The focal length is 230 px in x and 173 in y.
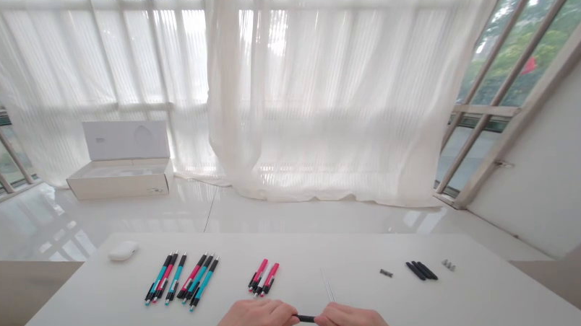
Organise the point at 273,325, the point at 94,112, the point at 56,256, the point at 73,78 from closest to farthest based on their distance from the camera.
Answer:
the point at 273,325 < the point at 73,78 < the point at 94,112 < the point at 56,256

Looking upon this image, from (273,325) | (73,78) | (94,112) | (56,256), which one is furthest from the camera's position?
(56,256)

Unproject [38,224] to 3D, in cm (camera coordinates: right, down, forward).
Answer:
(-114.5, 36.8, 79.2)

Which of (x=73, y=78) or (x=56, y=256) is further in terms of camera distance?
(x=56, y=256)

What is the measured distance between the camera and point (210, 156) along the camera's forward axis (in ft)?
3.313

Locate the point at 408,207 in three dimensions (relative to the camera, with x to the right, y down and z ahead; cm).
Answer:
(43.9, 23.2, 95.6)

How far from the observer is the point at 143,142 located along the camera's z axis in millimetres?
926

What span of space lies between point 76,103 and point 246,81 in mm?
695

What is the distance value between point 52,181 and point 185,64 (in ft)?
2.910

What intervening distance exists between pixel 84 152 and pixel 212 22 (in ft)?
2.800

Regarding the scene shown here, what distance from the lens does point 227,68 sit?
810mm

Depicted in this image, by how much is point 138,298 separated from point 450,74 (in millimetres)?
1225

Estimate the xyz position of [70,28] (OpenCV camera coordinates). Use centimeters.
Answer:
(-74.2, -60.8, 68.9)

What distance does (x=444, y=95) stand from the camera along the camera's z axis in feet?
3.192

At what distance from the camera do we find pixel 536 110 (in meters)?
0.762

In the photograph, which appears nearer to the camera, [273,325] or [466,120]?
[273,325]

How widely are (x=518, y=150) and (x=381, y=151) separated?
364 mm

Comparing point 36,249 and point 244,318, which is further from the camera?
point 36,249

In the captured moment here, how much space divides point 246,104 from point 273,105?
0.103m

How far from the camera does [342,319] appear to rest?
296 mm

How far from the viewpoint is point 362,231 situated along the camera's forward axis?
1.314m

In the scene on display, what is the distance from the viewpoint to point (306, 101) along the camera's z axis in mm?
909

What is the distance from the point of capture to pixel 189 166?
3.320ft
